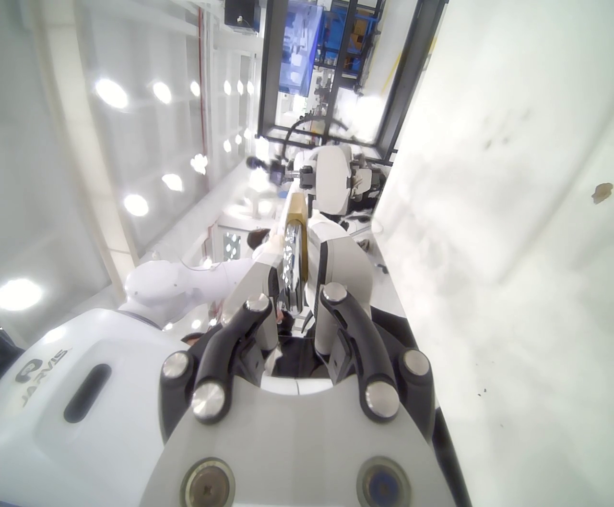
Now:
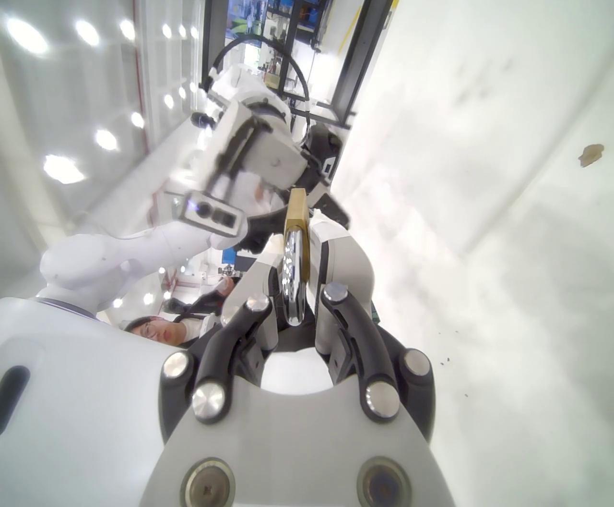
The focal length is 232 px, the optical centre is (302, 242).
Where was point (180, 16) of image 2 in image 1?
[238, 74]
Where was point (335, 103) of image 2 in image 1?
[378, 142]
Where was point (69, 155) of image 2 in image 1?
[142, 192]
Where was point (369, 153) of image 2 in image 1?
[406, 190]
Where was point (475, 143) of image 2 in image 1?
[501, 182]
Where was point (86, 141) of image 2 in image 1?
[156, 180]
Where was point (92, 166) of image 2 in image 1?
[160, 202]
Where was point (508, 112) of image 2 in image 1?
[529, 155]
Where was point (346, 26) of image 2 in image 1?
[386, 70]
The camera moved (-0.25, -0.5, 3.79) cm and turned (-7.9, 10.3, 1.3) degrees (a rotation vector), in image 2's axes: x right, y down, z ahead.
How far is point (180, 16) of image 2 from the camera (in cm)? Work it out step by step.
In image 1: (238, 74)
Lens distortion: too large to triangulate
Estimated depth ≈ 429.0 cm
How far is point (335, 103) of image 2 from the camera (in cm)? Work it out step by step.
In image 1: (378, 142)
Lens distortion: small
With the camera's turn undone = (378, 142) rotated by (7.9, -10.3, -1.3) degrees = (335, 105)
Disparity in y = 105 − 103 = 2 px, too small to triangulate
Estimated depth ≈ 150.5 cm
